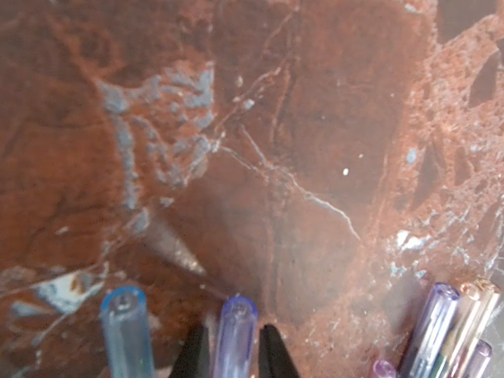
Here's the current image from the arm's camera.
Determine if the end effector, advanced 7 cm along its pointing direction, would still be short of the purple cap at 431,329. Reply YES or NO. NO
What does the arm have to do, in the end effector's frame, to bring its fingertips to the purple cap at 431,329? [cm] 8.4 cm to the right; 4.0 cm down; 3.4 cm forward
